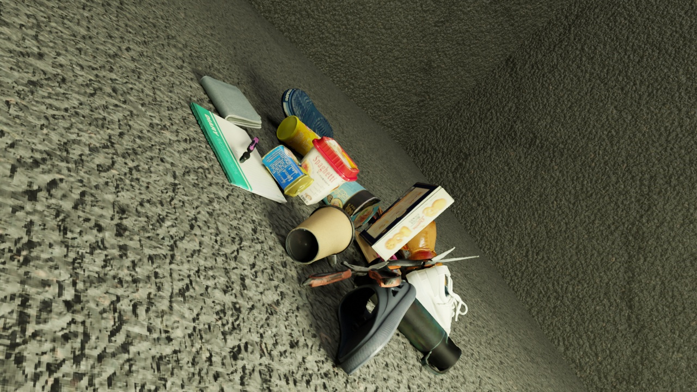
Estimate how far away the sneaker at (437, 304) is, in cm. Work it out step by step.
Edges: (415, 270), (448, 335)
Actual size parallel to the image plane: about 15.5 cm
Size in pixels = sqrt((448 - 415)^2 + (335 - 270)^2) = 73 px
Focal length: about 500 px
Depth = focal length * actual size / size in pixels = 500 * 15.5 / 73 = 106.2 cm
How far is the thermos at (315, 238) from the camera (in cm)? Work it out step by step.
Edges: (294, 261), (347, 214)
Actual size parallel to the image plane: about 12.2 cm
Size in pixels = sqrt((347 - 294)^2 + (261 - 214)^2) = 71 px
Depth = focal length * actual size / size in pixels = 500 * 12.2 / 71 = 85.9 cm
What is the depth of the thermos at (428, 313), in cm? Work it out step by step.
Edges: (444, 265), (430, 371)
Actual size parallel to the image plane: about 20.3 cm
Size in pixels = sqrt((444 - 430)^2 + (371 - 265)^2) = 107 px
Depth = focal length * actual size / size in pixels = 500 * 20.3 / 107 = 94.9 cm
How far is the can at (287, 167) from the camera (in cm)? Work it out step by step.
Edges: (270, 150), (302, 191)
Actual size parallel to the image plane: about 10.4 cm
Size in pixels = sqrt((302 - 270)^2 + (191 - 150)^2) = 52 px
Depth = focal length * actual size / size in pixels = 500 * 10.4 / 52 = 100.0 cm
